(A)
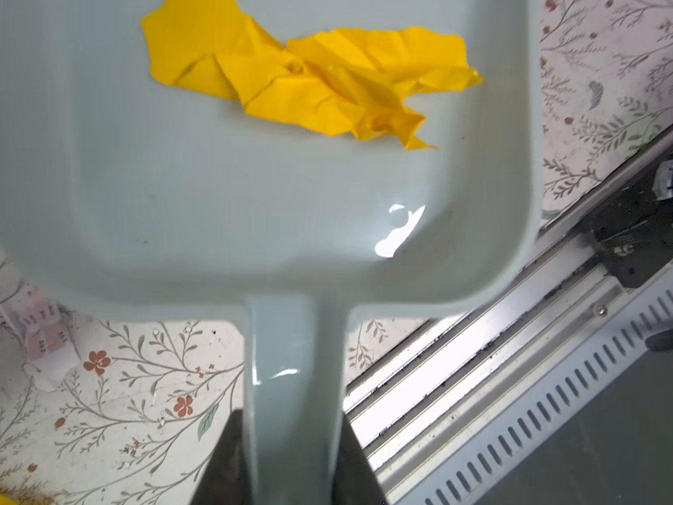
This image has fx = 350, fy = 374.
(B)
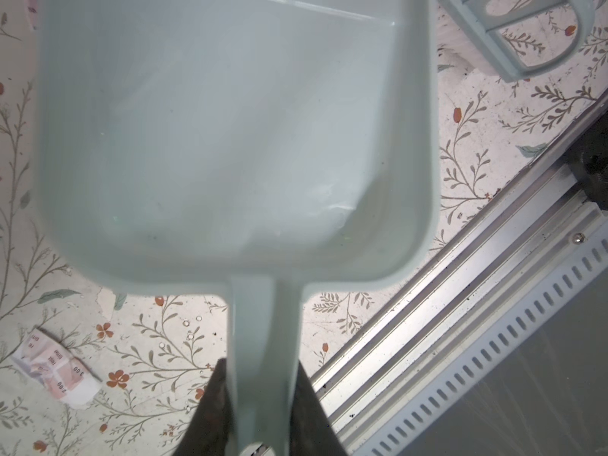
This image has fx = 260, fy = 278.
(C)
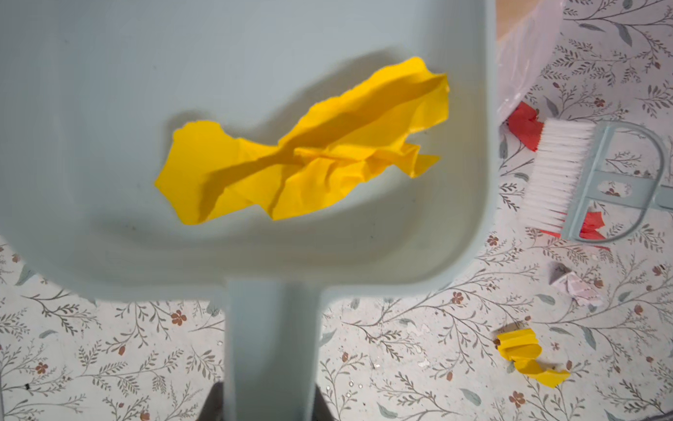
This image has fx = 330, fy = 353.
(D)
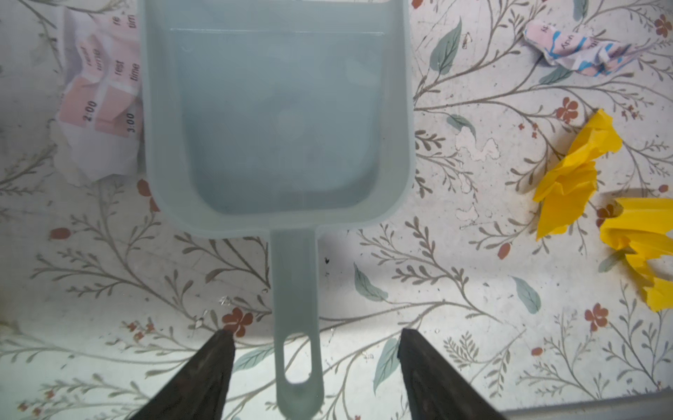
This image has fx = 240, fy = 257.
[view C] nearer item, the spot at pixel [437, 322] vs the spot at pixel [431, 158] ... spot at pixel [431, 158]
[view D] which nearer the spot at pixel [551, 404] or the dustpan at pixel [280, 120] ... dustpan at pixel [280, 120]
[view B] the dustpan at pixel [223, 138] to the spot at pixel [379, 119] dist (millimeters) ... 62
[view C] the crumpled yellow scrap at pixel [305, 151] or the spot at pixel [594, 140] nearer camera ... crumpled yellow scrap at pixel [305, 151]
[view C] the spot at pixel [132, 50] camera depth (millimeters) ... 85
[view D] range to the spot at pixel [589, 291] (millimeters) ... 160
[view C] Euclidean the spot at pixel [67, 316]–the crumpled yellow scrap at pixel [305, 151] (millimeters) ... 444
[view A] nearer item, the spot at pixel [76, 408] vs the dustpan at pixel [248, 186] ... dustpan at pixel [248, 186]
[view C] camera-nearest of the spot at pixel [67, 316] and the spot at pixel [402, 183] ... spot at pixel [402, 183]
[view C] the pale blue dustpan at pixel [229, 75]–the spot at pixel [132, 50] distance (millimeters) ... 29
